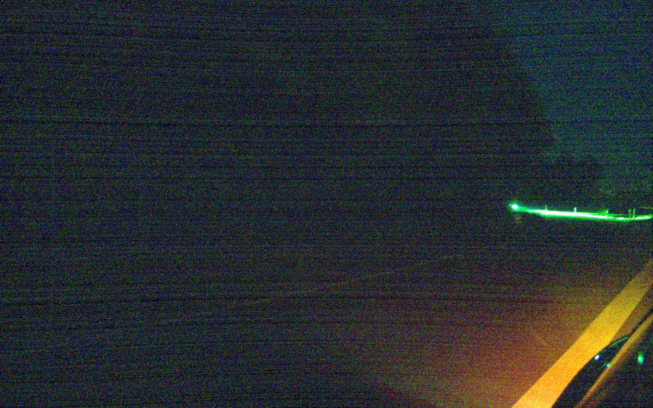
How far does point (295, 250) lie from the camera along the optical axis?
7.86 meters

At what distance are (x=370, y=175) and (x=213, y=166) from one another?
7140 mm

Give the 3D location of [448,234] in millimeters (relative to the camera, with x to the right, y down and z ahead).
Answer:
(4975, 1306, 13337)

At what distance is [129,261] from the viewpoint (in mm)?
5811

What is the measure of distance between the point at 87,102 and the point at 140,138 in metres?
1.19

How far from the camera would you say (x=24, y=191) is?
8.01 metres

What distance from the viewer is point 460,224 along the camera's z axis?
16046mm

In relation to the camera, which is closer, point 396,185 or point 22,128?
point 22,128

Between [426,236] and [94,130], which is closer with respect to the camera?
[94,130]

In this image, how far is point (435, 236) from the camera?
11600 millimetres

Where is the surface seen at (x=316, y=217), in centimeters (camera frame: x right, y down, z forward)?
(-19, 58, 1149)

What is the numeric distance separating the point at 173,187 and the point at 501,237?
1338cm

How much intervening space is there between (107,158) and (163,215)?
5.95ft

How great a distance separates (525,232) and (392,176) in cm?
898

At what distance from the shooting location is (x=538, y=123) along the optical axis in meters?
26.3

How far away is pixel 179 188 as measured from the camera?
8.44 m

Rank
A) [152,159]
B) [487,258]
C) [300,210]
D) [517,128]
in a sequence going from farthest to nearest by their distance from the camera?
[517,128]
[300,210]
[487,258]
[152,159]

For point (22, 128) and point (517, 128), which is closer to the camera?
point (22, 128)

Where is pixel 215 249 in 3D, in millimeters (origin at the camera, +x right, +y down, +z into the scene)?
(-2252, 1001, 7155)

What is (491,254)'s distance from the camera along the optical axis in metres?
9.96

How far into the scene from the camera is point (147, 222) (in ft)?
25.8

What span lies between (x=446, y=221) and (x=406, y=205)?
12.2 feet

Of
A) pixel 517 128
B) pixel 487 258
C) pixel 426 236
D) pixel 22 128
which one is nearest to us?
pixel 22 128
